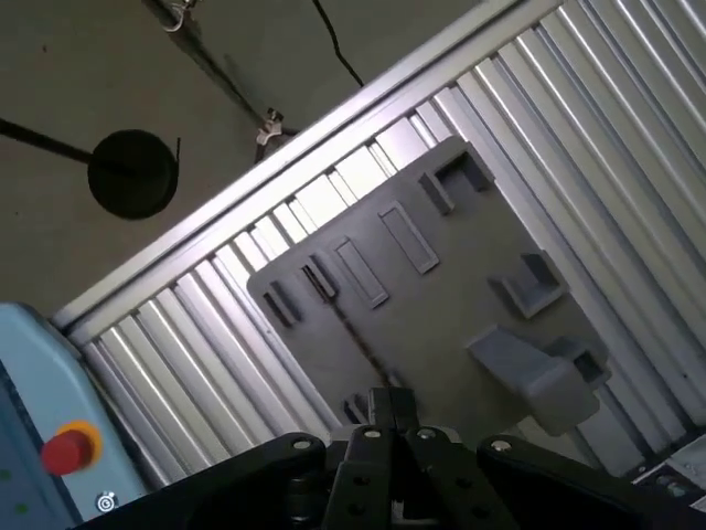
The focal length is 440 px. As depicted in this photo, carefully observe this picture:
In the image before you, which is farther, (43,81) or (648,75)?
(43,81)

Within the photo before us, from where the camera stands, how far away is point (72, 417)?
1.076ft

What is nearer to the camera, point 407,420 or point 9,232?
point 407,420

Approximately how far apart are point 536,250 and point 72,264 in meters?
1.25

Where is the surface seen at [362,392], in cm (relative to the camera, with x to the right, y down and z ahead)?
(0.7, 9.7, 34.5)

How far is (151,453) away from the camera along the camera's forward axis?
0.36 m

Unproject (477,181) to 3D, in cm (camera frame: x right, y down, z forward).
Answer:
(9.2, -6.5, 32.3)

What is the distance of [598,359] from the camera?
303 mm

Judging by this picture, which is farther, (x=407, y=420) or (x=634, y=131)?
(x=634, y=131)

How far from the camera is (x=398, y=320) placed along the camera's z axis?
343mm

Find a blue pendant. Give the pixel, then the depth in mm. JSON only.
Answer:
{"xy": [39, 374], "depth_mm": 329}

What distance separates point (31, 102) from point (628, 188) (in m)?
1.45

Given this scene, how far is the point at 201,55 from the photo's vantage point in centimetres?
49.5

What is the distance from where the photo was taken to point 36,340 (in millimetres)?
329

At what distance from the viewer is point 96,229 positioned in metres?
1.19

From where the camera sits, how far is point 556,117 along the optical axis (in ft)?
1.12

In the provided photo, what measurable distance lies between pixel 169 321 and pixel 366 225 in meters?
0.18

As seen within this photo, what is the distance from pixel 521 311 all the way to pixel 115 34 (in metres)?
1.32
